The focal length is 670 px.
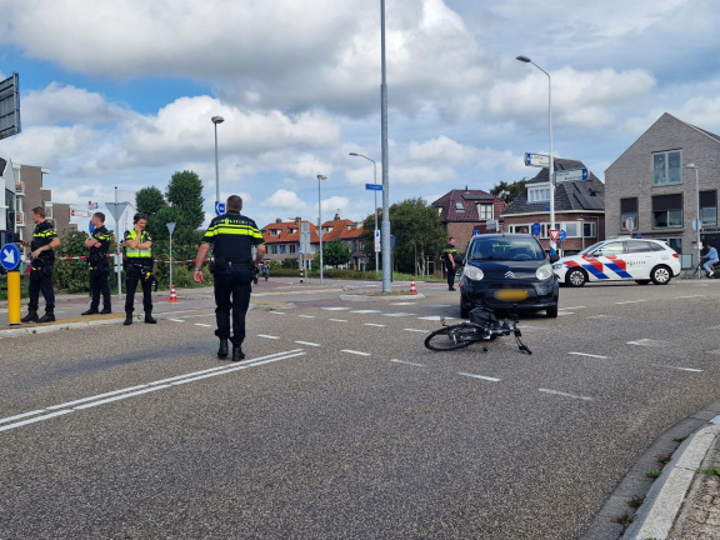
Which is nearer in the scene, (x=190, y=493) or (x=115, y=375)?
(x=190, y=493)

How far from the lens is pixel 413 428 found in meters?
4.78

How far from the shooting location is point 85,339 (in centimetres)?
999

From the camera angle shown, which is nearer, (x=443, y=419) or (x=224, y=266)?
(x=443, y=419)

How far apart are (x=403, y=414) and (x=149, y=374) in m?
3.09

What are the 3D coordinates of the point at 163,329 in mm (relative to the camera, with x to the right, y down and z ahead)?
(-3234, 979, 11274)

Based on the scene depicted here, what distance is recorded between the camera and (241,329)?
7777mm

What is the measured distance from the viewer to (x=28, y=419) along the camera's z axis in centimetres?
523

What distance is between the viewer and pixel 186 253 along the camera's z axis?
3291 cm

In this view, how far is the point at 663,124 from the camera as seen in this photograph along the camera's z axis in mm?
47477

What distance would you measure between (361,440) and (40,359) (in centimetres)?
529

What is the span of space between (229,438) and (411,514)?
5.78 feet

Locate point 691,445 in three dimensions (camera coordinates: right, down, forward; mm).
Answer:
(1964, 1040, 3868)

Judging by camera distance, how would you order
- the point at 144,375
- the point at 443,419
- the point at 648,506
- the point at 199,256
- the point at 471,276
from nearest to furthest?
the point at 648,506, the point at 443,419, the point at 144,375, the point at 199,256, the point at 471,276

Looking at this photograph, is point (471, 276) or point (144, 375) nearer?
point (144, 375)

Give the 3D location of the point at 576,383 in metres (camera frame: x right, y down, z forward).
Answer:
(2.06, 1.07, 6.26)

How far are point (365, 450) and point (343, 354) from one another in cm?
386

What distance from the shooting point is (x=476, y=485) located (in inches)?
143

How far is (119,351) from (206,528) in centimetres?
602

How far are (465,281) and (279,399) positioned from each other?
6009 mm

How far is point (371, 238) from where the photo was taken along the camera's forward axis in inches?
3122

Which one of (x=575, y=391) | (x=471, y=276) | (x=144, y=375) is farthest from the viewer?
(x=471, y=276)

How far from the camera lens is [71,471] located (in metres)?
3.96
